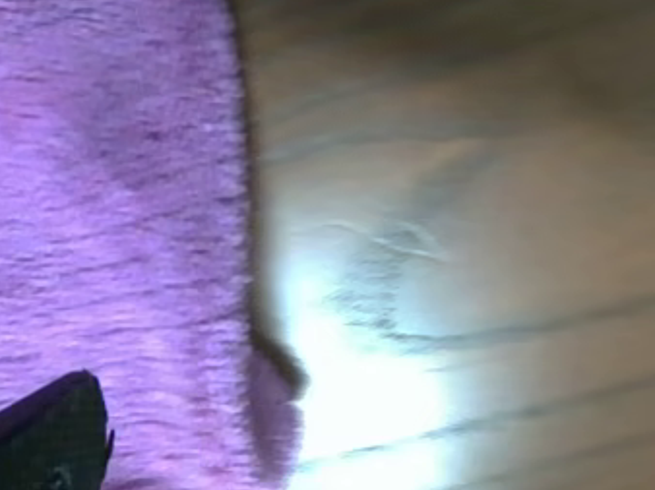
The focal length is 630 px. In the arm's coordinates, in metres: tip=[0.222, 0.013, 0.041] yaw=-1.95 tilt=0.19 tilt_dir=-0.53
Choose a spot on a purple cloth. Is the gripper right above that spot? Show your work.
Purple cloth: at (6, 206)
Going straight down, the gripper lands at: (372, 284)
Gap right in the picture ≈ -0.081 m
Gap up in the picture ≈ 0.020 m
Picture right, in the arm's axes = (cos(yaw), sin(yaw)) = (cos(-1.95), sin(-1.95)) = (-0.370, -0.929)
Picture up, in the arm's axes = (-sin(yaw), cos(yaw)) = (0.929, -0.370)
Move = gap right × picture right + gap up × picture up = -0.081 × (-0.370, -0.929) + 0.020 × (0.929, -0.370) = (0.049, 0.068) m
Target = tip + move = (0.222, 0.013) + (0.049, 0.068) = (0.271, 0.081) m
Length of the move = √(0.049² + 0.068²) = 0.084 m
Lined up (within 0.02 m)? 0.084 ≥ 0.02, so no
